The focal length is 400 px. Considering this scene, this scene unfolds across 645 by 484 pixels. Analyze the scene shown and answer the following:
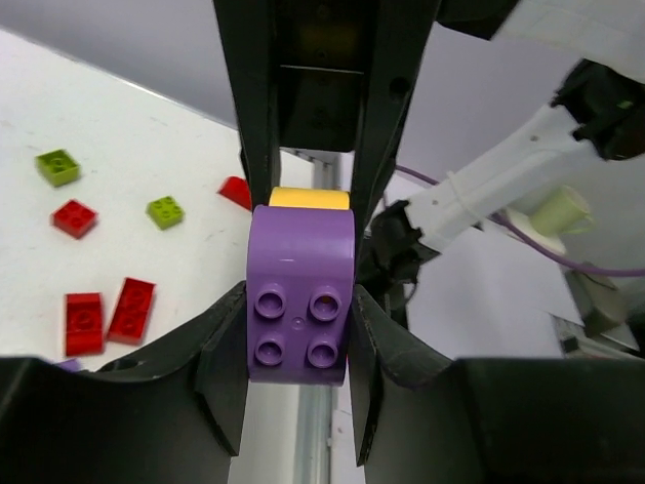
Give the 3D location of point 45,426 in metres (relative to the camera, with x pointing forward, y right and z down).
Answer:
(0.039, -0.028, 0.019)

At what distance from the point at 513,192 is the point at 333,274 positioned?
0.380 metres

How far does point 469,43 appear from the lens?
62.6 cm

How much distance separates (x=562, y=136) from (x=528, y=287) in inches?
21.03

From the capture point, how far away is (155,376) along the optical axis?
6.3cm

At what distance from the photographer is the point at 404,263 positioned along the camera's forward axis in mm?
502

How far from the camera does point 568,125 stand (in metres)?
0.387

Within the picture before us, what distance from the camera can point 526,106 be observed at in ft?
2.310

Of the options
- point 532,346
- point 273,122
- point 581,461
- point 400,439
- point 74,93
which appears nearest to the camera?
point 581,461

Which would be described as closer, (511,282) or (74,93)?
(74,93)

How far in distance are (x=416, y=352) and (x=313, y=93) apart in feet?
0.456

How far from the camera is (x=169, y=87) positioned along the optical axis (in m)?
0.678

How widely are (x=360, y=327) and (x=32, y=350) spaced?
0.383 m

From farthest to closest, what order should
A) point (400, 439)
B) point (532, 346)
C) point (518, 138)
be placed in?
point (532, 346), point (518, 138), point (400, 439)

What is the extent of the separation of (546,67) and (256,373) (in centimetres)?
72.3

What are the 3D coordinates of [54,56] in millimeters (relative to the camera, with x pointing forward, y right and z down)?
(570, -385, -267)

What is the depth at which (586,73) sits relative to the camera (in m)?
0.373

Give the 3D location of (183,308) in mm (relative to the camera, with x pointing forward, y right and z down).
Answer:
(452, -158, 75)

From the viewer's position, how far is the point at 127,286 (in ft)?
1.366

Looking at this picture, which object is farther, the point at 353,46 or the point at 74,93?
the point at 74,93

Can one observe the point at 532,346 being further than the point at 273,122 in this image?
Yes

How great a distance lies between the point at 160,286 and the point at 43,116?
10.90 inches

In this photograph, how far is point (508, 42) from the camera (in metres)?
0.624
